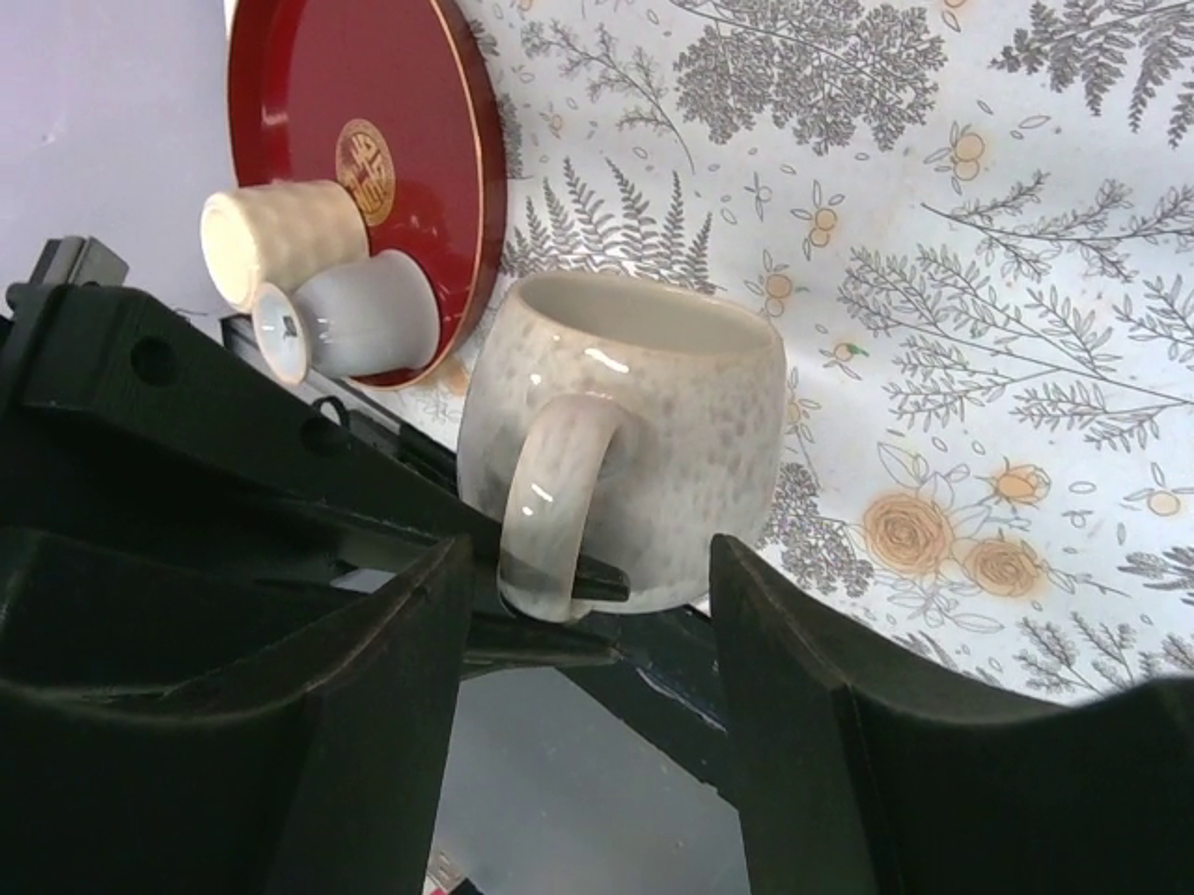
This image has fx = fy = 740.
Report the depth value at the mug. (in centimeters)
17.0 cm from the camera.
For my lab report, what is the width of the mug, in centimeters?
8.6 cm
